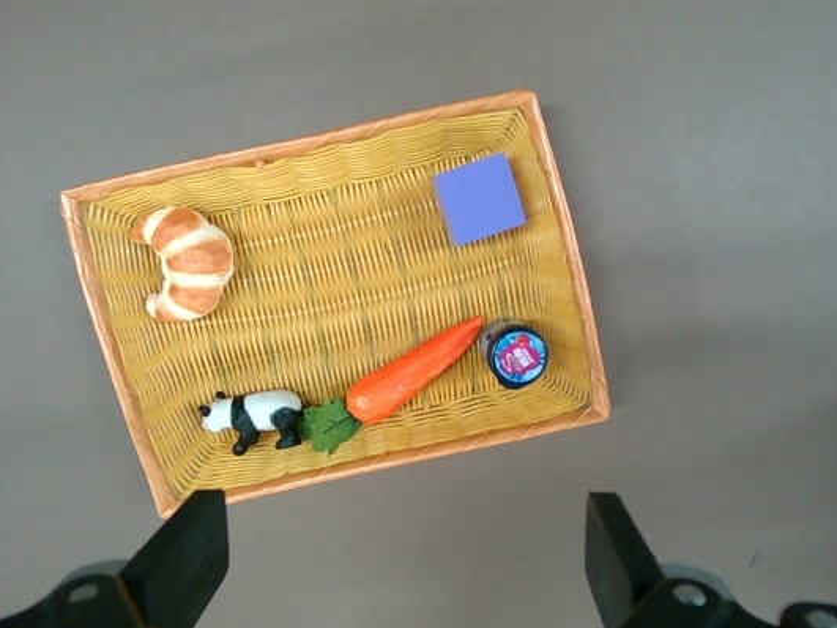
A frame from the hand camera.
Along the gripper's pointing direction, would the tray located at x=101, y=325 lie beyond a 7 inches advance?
Yes
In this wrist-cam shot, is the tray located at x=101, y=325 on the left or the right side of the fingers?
I'd say left.
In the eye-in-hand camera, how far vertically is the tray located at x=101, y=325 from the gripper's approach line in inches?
0.4 inches up.
